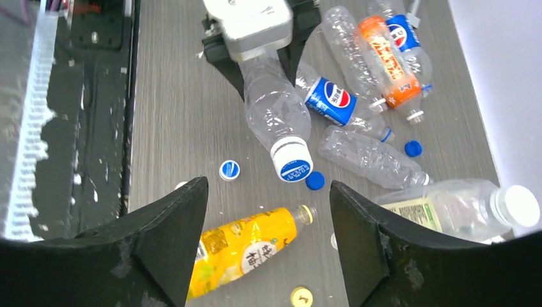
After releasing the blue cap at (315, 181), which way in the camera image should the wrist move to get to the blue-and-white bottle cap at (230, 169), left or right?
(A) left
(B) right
(A)
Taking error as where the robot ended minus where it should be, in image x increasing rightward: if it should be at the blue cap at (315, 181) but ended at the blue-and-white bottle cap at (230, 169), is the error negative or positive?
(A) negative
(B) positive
(A)
